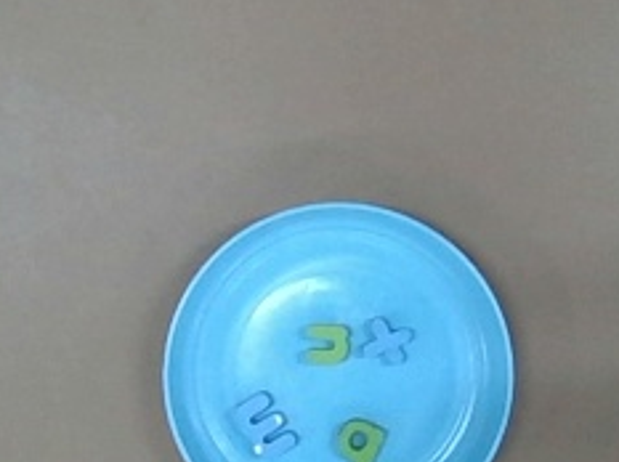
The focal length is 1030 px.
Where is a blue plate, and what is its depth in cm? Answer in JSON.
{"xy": [266, 290], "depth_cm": 60.7}
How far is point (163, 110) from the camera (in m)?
0.612
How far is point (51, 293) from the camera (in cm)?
61.4
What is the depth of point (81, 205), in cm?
61.3
